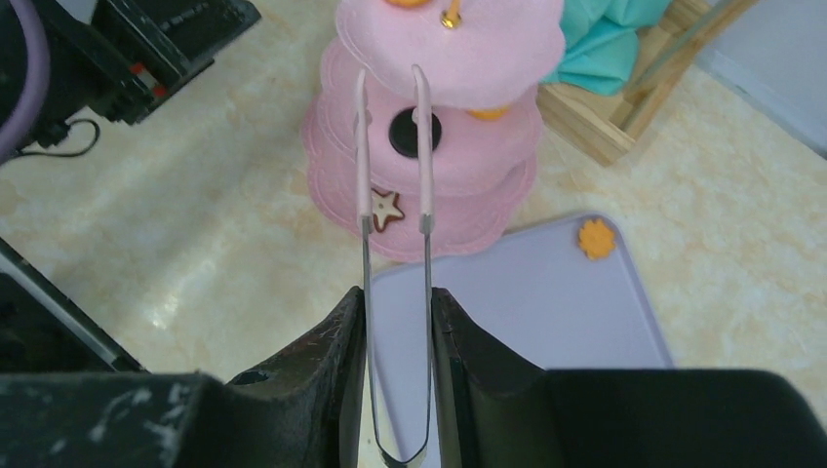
If the column index for the orange sweet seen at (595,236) were accidentally copied from the black round, would it be too large or too small, with columns numbered left to right?
A: too small
B: too large
Answer: A
Pushing the orange sweet away from the black round: right or left, camera view?
A: right
B: left
Answer: A
Using screen coordinates where y increases downward, is the dy needed to move a cursor from the orange sweet to the black round negative or positive?
A: positive
B: negative
Answer: B
Calling sorted(objects, key=lambda o: o.y) on pixel coordinates with y pointing down, which is first, the orange sweet or the black round?
A: the orange sweet
B: the black round
Answer: B
